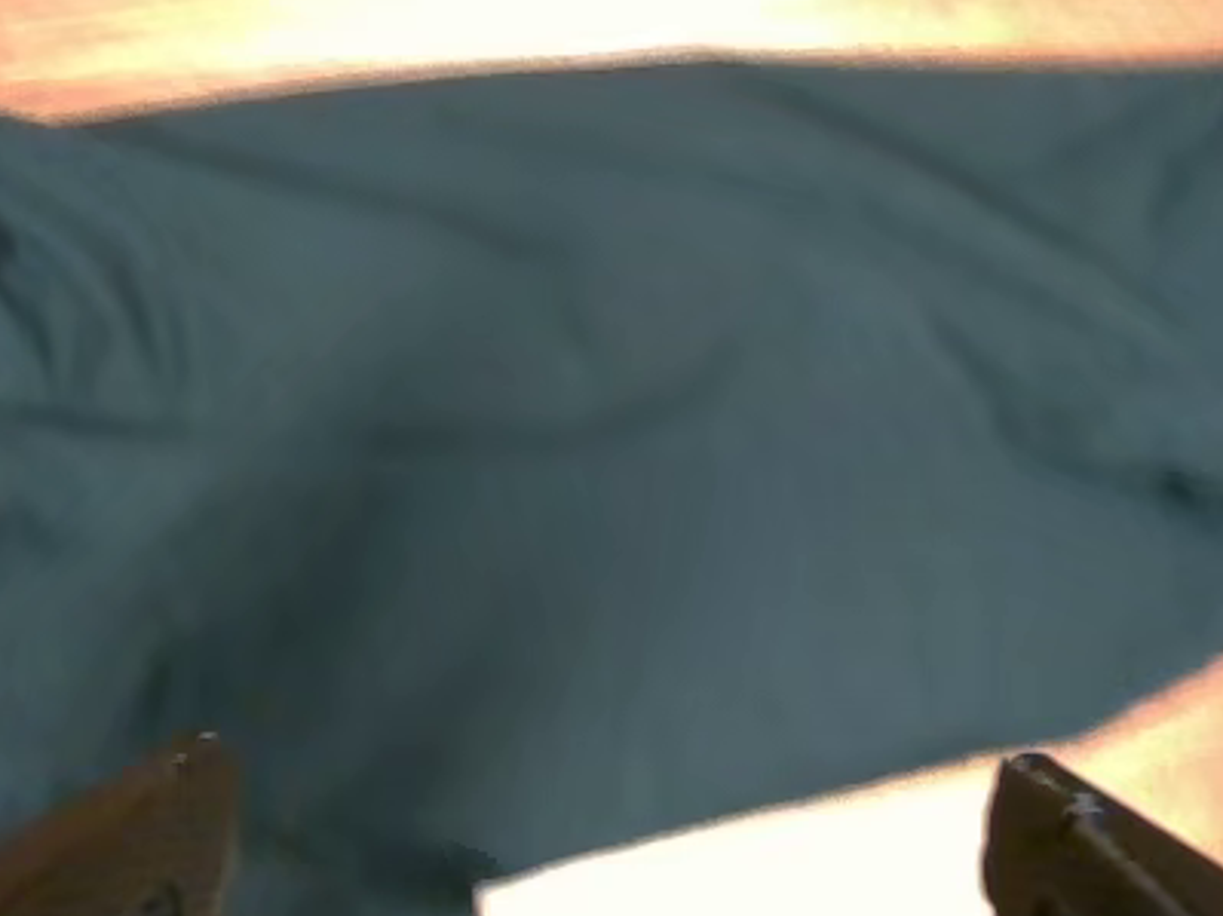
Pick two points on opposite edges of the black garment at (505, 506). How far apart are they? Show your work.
True size ≈ 30.3 cm
Edges: (502, 875), (509, 79)
Size in the image = √((509 − 502)² + (875 − 79)²) = 796 px
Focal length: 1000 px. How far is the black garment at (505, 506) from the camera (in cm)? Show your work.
Distance from the camera = focal length × true size / size in the image = 1000 × 30.3 / 796 = 38.1 cm
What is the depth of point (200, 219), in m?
0.36
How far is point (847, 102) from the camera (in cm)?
39.3
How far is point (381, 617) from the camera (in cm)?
37.3
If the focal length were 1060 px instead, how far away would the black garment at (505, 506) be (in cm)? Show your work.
Distance from the camera = focal length × true size / size in the image = 1060 × 30.3 / 796 = 40.3 cm
